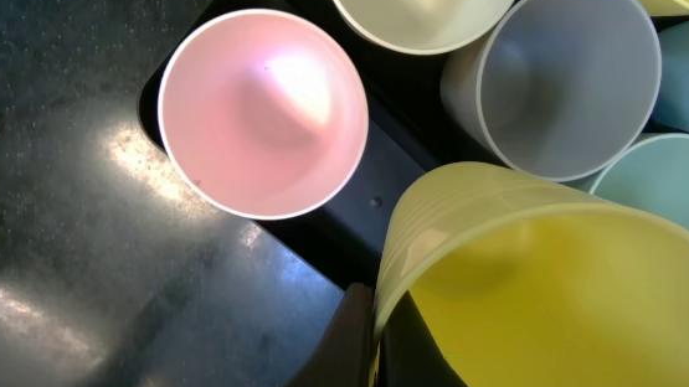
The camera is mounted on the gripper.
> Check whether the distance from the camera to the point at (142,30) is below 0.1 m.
nope
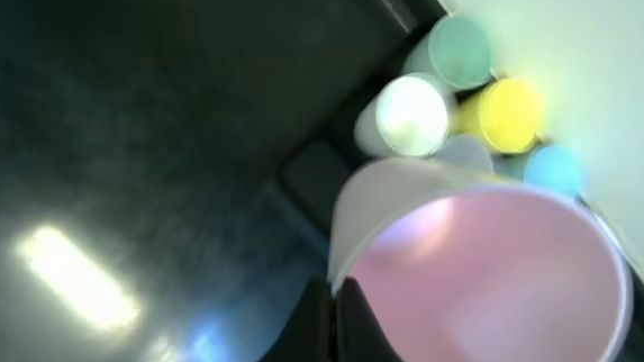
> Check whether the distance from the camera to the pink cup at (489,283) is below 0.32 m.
yep
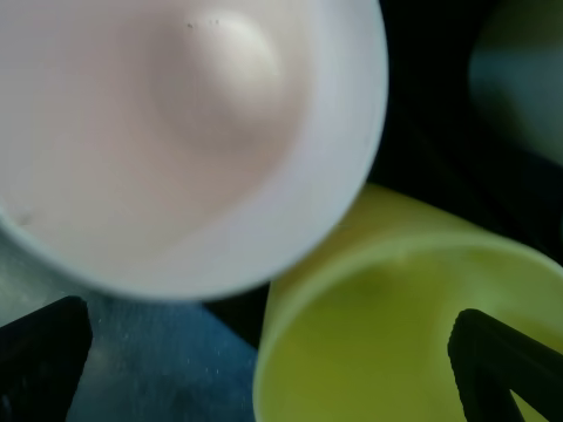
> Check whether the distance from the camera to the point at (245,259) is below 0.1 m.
yep
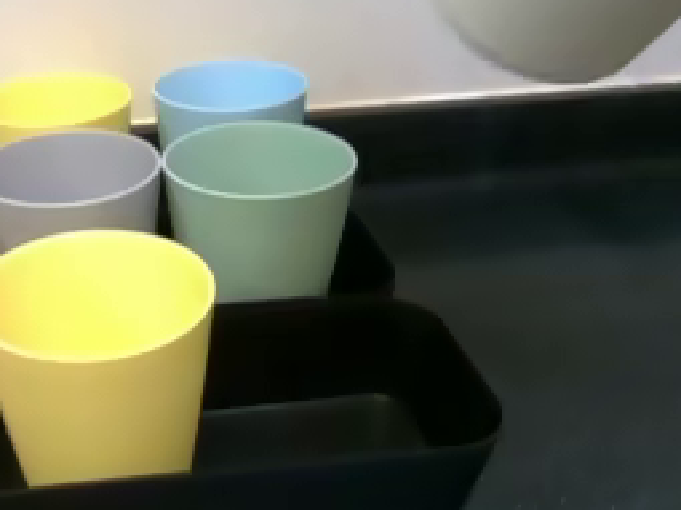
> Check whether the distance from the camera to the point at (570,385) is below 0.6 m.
yep
